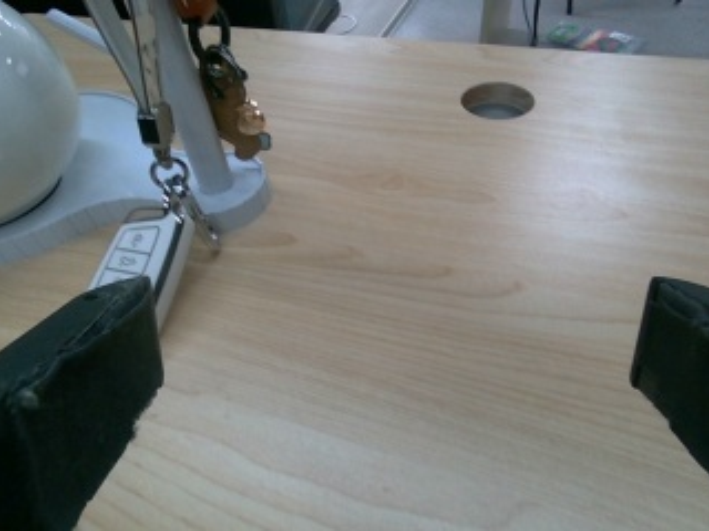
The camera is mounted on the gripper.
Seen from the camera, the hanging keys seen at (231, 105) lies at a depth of 25.0cm.
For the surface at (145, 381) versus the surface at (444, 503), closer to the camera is the surface at (145, 381).
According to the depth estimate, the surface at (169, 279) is 21.6cm from the camera.
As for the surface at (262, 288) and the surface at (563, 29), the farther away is the surface at (563, 29).
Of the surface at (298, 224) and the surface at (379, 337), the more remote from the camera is the surface at (298, 224).
